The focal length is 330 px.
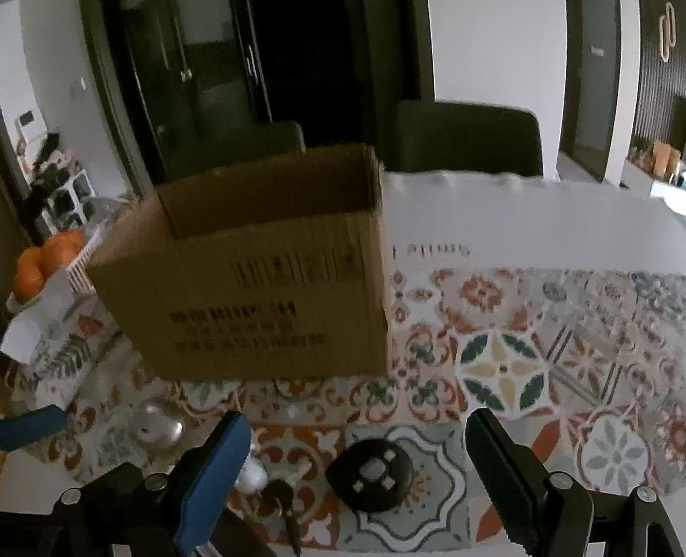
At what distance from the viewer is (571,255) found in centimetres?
36.8

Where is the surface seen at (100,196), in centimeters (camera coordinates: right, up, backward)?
(-144.1, 54.7, -155.1)

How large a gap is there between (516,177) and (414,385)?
49.2cm

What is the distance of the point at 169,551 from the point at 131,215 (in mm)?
311

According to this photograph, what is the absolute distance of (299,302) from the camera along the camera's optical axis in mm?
217

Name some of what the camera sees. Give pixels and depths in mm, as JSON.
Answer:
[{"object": "open-topped cardboard box", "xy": [255, 278], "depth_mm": 205}, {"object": "white table", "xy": [540, 219], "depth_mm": 439}]

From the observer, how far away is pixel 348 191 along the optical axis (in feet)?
1.029

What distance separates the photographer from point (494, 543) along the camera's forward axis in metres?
0.149

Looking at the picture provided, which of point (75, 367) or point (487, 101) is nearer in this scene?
point (75, 367)

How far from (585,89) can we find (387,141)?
2549mm

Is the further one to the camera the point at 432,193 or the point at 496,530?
the point at 432,193

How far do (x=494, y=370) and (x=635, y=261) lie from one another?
32.9 centimetres

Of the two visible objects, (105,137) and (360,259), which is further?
(105,137)

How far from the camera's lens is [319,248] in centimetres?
18.9

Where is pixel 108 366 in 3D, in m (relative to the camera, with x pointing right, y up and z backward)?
(-0.297, -0.098, -0.330)

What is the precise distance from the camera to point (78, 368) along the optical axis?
295 millimetres

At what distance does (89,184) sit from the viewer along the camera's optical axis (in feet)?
4.846

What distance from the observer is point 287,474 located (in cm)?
21.5
